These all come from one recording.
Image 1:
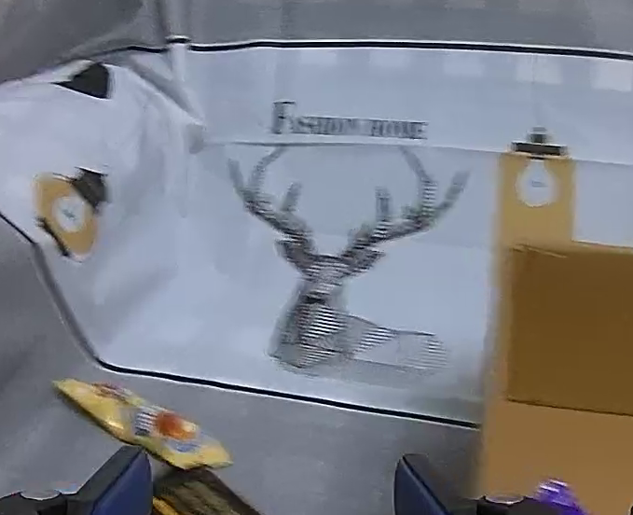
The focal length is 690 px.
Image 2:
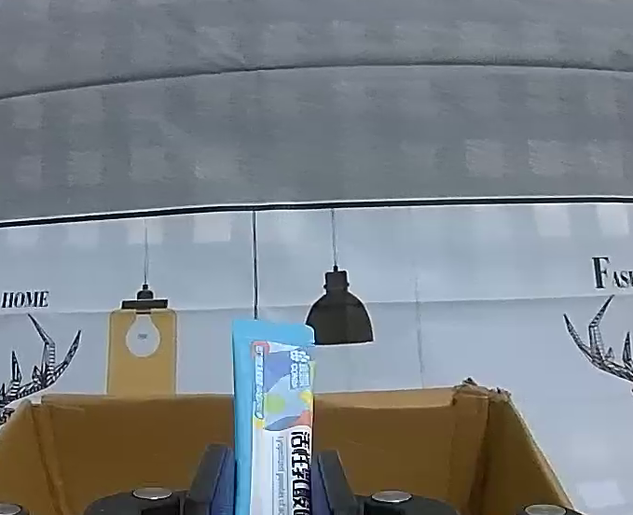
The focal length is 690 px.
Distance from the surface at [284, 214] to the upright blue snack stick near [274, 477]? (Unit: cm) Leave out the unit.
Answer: 50.1
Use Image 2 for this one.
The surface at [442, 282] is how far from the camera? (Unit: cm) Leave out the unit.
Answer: 60.2
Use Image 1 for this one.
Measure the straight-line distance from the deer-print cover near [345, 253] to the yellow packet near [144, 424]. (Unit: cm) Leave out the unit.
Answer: 22.1
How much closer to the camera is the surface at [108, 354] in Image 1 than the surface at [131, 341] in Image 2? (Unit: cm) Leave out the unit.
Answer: 10.8
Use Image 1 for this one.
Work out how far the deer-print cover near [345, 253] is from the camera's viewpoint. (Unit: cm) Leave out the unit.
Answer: 54.7
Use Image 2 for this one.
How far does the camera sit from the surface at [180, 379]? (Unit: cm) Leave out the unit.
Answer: 57.6
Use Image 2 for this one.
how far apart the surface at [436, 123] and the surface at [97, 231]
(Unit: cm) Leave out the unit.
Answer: 32.5
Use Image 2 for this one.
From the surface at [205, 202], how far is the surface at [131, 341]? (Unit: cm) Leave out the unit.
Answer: 14.1
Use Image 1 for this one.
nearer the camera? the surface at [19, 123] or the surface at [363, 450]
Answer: surface at [363, 450]
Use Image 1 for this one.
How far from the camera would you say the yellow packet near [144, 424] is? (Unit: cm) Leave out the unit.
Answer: 39.4
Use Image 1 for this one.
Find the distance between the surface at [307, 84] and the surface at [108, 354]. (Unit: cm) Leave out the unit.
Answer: 27.8
